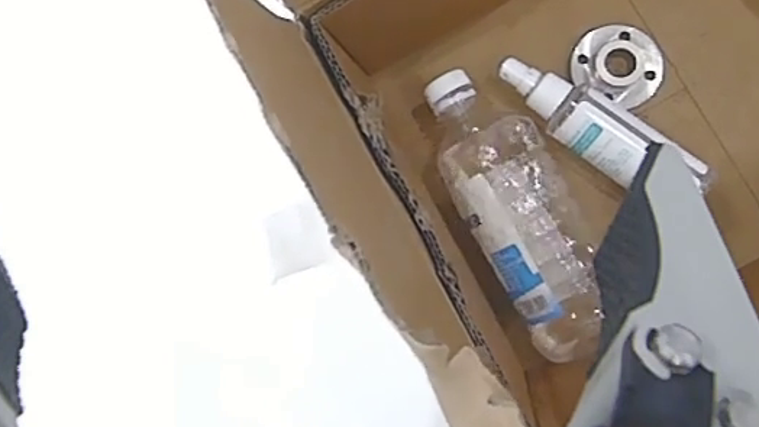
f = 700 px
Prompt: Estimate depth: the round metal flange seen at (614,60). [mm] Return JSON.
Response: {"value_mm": 449}

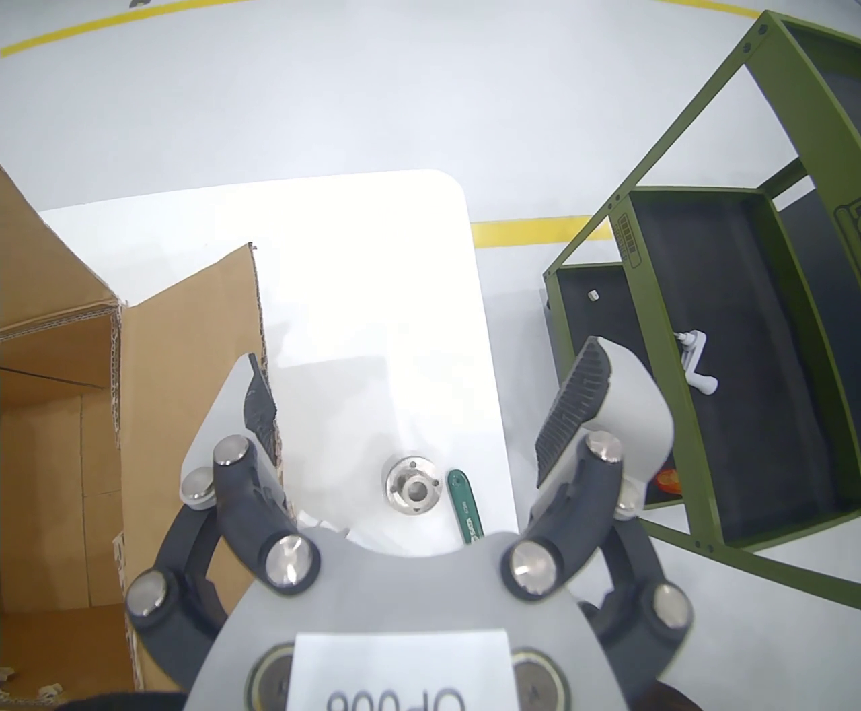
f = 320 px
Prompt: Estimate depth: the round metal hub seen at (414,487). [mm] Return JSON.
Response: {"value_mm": 316}

